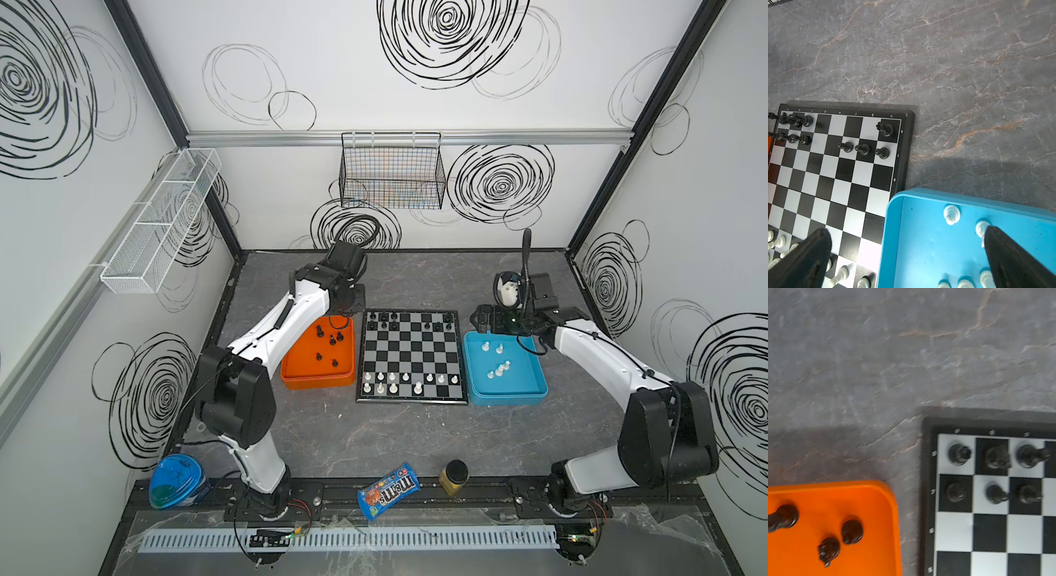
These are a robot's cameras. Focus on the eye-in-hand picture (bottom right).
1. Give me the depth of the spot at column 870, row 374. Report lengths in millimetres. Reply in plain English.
The z-distance from the camera to the spot at column 870, row 374 is 263mm.
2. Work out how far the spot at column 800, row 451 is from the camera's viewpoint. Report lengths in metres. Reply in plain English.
Measured from the camera, the spot at column 800, row 451 is 0.249m away.
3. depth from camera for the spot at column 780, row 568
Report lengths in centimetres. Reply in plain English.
Along the camera's viewing axis, the spot at column 780, row 568 is 23.1cm out.
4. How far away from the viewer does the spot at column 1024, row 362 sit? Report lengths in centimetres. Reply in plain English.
The spot at column 1024, row 362 lies at roughly 27.7cm from the camera.
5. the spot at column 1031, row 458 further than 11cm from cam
Yep
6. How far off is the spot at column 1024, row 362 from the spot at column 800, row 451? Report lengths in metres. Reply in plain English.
The estimated distance from the spot at column 1024, row 362 to the spot at column 800, row 451 is 0.228m.
